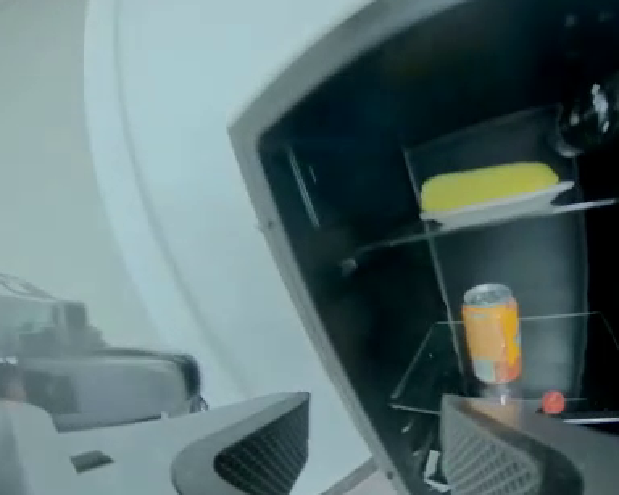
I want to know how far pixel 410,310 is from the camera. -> 14 in
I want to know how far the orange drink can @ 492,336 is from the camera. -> 8 in
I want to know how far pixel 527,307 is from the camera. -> 12 in
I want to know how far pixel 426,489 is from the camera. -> 11 in
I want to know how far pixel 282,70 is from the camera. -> 7 in
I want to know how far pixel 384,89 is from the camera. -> 7 in
